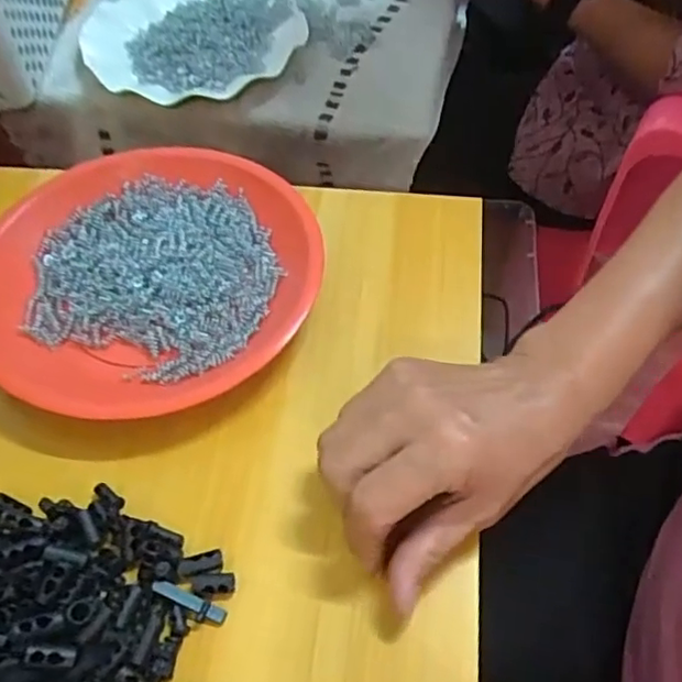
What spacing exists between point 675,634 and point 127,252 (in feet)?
1.203

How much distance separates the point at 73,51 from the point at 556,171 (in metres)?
0.442

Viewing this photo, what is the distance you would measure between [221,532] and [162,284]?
151 mm

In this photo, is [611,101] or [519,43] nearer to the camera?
[611,101]

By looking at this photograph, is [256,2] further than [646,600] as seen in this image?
Yes

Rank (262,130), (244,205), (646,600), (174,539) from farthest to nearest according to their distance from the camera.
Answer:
(262,130) > (244,205) > (646,600) > (174,539)

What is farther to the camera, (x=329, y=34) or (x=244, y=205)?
(x=329, y=34)

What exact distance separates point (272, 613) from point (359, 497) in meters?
0.073

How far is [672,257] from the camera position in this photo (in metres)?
0.326

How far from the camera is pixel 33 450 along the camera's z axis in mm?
361

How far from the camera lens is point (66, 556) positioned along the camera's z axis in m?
0.307

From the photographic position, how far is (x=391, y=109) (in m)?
0.563

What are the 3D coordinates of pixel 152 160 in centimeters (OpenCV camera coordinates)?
(-12.2, -11.7, 45.4)

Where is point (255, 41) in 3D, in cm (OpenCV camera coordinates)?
(-7.3, -25.9, 60.4)

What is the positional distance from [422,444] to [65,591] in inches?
6.51

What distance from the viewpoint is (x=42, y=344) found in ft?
1.283

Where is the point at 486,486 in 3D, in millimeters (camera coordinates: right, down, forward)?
(64, 64, 292)

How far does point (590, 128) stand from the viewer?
0.633m

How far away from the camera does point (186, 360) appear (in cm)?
37.9

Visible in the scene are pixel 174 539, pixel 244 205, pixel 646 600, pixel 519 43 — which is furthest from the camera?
pixel 519 43

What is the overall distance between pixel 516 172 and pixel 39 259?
1.448 feet

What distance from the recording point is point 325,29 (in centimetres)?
62.6

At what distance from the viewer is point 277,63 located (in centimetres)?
57.6
